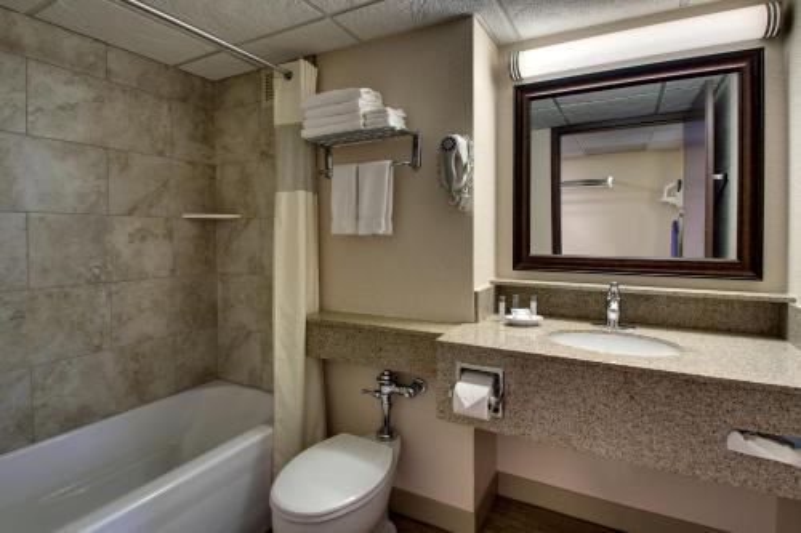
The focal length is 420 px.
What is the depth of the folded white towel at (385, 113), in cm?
163.7
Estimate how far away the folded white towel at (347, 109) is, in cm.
168.8
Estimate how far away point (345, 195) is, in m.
1.85
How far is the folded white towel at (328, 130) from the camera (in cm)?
170.0
